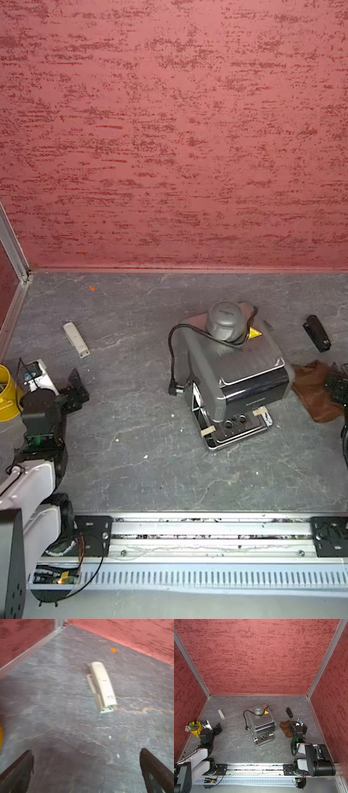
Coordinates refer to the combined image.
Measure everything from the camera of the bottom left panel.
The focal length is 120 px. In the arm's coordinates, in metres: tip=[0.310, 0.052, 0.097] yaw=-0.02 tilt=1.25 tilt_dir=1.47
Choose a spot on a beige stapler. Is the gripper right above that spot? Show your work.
Beige stapler: pixel (102, 686)
Spot straight below the gripper: (71, 776)
Gap right in the picture ~ 0.044 m
Gap up in the picture ~ 0.129 m
Picture right, in the arm's axes = (cos(yaw), sin(yaw)) = (cos(-0.02), sin(-0.02)) = (1.000, -0.020)
Picture up, in the arm's axes = (-sin(yaw), cos(yaw)) = (0.020, 1.000)
Move = gap right * picture right + gap up * picture up = 0.044 * (1.000, -0.020) + 0.129 * (0.020, 1.000) = (0.047, 0.128) m
Target = tip + move = (0.310, 0.052) + (0.047, 0.128) = (0.357, 0.180) m
Distance to move = sqrt(0.047**2 + 0.128**2) = 0.136 m
Lined up (within 0.02 m)? 0.136 >= 0.02, so no
